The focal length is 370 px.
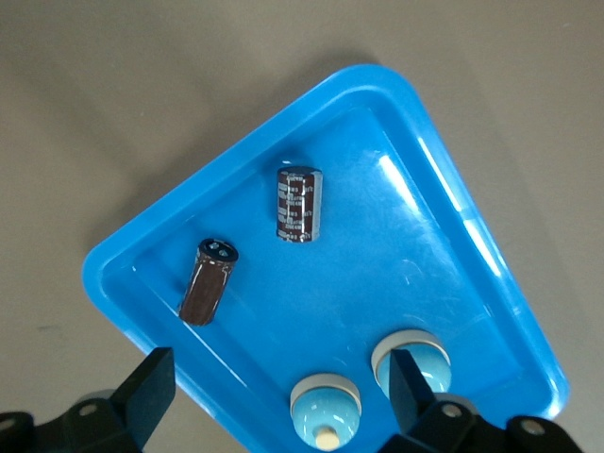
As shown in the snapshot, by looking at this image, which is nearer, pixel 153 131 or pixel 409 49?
pixel 409 49

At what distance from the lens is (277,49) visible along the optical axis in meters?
0.227

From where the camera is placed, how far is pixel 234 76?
233 mm

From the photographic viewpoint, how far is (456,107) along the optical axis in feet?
0.784

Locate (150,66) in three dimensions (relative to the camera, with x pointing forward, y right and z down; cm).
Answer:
(23.1, -9.8, -10.4)

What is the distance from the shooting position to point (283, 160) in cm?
25.1

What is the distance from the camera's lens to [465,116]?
241 millimetres

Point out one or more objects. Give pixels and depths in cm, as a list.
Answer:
- bells (326,411): 30.4 cm
- tray (377,245): 27.5 cm

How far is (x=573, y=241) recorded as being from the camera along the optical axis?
274 millimetres

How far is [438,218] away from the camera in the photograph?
0.868ft

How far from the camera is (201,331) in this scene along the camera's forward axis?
0.999 ft

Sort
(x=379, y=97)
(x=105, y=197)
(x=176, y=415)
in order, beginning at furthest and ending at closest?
(x=176, y=415) > (x=105, y=197) > (x=379, y=97)

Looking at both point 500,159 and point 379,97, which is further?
point 500,159

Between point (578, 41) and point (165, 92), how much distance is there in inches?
10.28

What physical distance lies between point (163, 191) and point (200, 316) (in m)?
0.094

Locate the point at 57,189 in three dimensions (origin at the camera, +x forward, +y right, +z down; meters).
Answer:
(0.263, -0.180, -0.030)

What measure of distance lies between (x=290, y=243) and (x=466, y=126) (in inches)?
5.78

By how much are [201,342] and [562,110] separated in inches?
12.50
